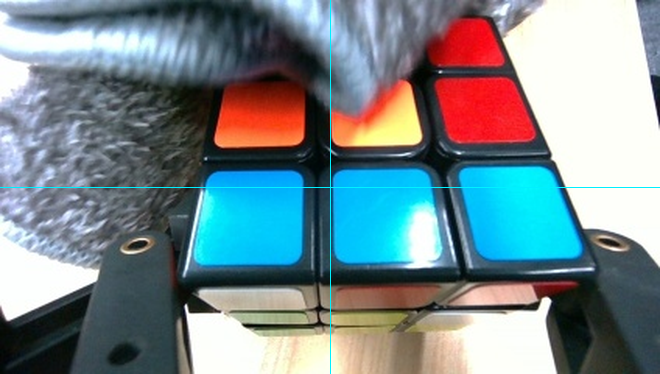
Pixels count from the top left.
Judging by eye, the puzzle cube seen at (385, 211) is sixty-three millimetres from the camera.
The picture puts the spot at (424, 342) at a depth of one hundred twenty millimetres.
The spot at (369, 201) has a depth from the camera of sixty-four millimetres.
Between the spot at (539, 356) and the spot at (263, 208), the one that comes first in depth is the spot at (263, 208).
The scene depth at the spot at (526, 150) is sixty-eight millimetres.
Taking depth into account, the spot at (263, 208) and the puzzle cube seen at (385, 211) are twenty-three millimetres apart.
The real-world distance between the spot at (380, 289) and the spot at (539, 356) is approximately ninety-three millimetres.
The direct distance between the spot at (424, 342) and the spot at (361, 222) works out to eighty-one millimetres.
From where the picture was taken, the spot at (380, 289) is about sixty millimetres away.
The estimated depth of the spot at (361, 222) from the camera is sixty-two millimetres.
